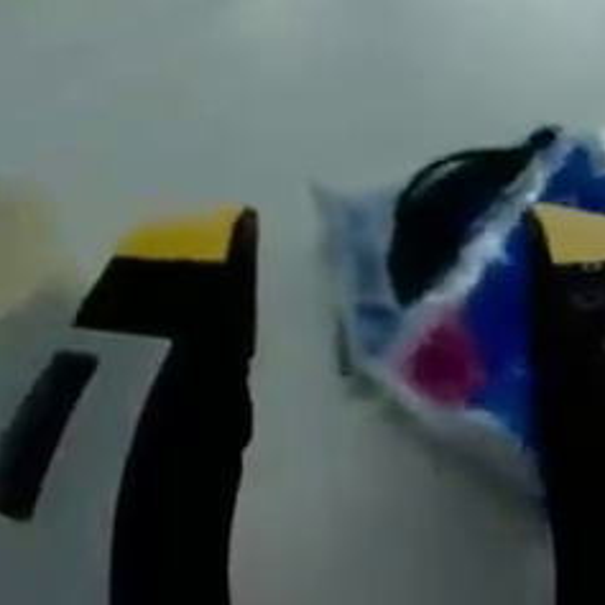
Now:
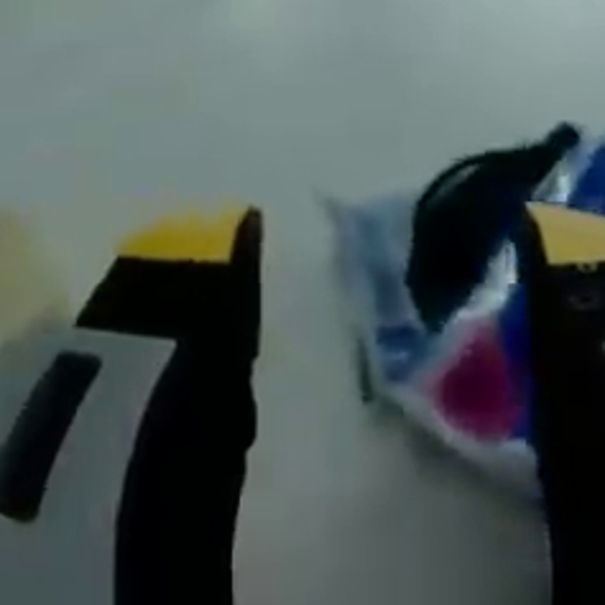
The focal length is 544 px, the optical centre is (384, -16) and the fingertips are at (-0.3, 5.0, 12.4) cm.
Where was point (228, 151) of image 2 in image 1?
[231, 146]
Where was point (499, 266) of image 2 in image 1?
[469, 254]
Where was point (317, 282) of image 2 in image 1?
[304, 268]
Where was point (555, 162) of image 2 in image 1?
[528, 160]
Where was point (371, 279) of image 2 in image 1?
[356, 265]
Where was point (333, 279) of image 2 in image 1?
[319, 265]
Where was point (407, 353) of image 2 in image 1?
[382, 332]
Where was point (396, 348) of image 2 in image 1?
[374, 327]
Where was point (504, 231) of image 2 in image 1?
[480, 223]
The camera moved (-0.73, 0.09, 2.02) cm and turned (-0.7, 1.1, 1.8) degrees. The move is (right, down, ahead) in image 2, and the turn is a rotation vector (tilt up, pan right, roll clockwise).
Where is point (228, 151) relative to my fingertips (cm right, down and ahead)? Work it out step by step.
In image 1: (231, 146)
Lens distortion: too large to triangulate
Estimated depth ≈ 29.7 cm
Right of the camera ≈ -9.1 cm
Down from the camera ≈ 9.8 cm
Offset = (right, down, depth) - fingertips = (-9.1, 9.8, 29.7) - (-0.3, 5.0, 12.4) = (-8.8, 4.8, 17.3) cm
Would closing now pinch that exact spot? no
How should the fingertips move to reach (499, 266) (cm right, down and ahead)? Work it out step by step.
In image 1: (469, 254)
Lens distortion: too large to triangulate
Estimated depth ≈ 17.4 cm
Right of the camera ≈ 4.1 cm
Down from the camera ≈ 10.2 cm
Offset = (right, down, depth) - fingertips = (4.1, 10.2, 17.4) - (-0.3, 5.0, 12.4) = (4.4, 5.2, 5.0) cm
Would closing now pinch that exact spot? no
